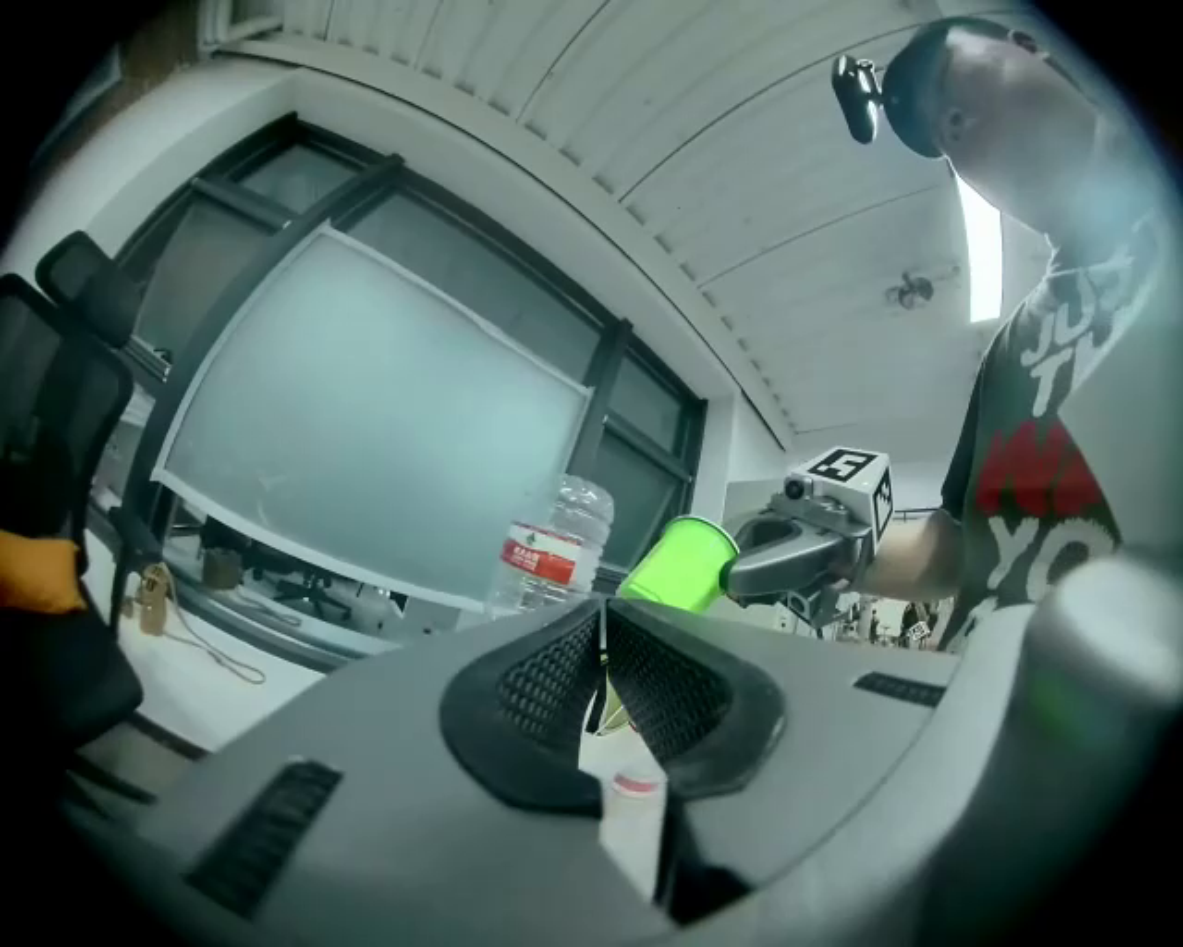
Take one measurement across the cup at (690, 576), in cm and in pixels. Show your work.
Real size ≈ 5.6 cm
Edge pixels: (652, 547), (717, 597)
Apparent size = √((717 - 652)² + (597 - 547)²) = 82 px
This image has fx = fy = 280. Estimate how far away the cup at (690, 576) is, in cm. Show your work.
Depth = focal length × real size / apparent size = 280 × 5.6 / 82 = 19.1 cm
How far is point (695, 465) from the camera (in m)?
2.039
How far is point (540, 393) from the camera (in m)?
1.419
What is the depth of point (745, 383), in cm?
205.5
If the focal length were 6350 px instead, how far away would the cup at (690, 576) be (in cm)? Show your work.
Depth = focal length × real size / apparent size = 6350 × 5.6 / 82 = 433.7 cm
